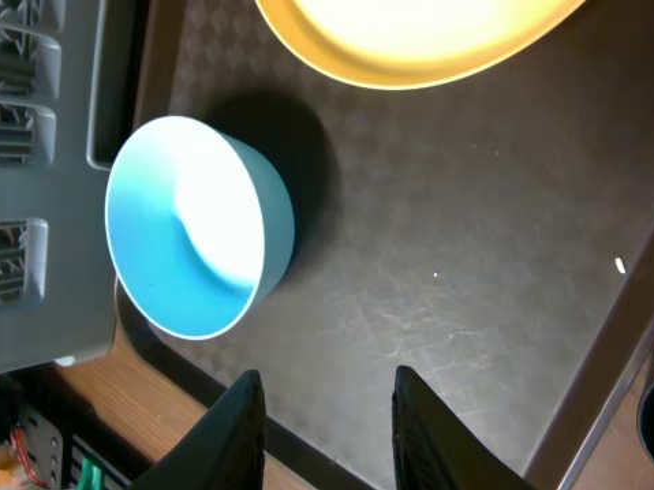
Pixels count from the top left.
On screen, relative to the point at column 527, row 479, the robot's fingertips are higher.
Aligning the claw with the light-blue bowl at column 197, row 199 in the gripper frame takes 3.2 inches left and 0.9 inches down.
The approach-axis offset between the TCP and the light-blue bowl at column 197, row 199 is 7.8 inches.
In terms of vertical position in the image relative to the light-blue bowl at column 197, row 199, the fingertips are further down.
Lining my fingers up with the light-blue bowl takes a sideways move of 3.2 inches left.
